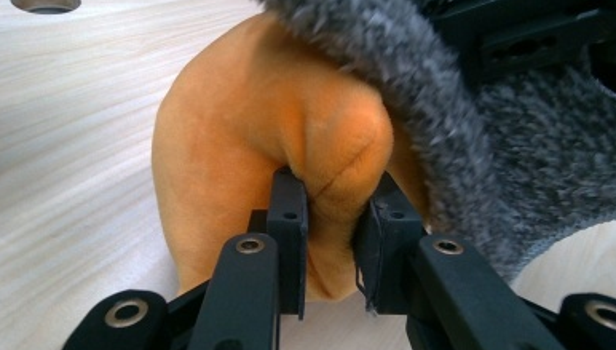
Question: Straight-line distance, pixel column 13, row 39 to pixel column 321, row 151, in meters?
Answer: 0.285 meters

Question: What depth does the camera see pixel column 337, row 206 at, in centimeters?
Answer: 8.7 centimeters

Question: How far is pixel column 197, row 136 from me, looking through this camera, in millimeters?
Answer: 98 millimeters

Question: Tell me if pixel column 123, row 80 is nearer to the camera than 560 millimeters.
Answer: Yes

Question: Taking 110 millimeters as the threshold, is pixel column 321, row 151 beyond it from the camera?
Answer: No

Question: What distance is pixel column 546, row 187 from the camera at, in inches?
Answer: 4.3 inches

